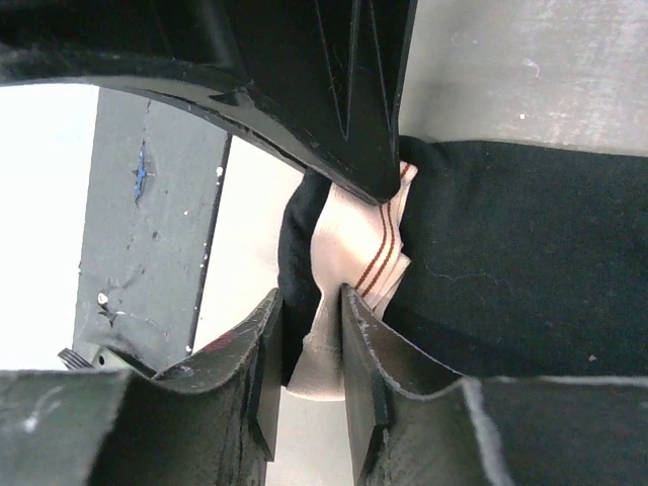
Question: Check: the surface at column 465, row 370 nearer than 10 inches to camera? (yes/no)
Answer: Yes.

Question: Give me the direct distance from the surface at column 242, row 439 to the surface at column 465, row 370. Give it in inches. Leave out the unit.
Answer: 4.0

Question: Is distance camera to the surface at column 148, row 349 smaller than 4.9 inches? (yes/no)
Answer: No.

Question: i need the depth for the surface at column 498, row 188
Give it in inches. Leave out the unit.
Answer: 5.3

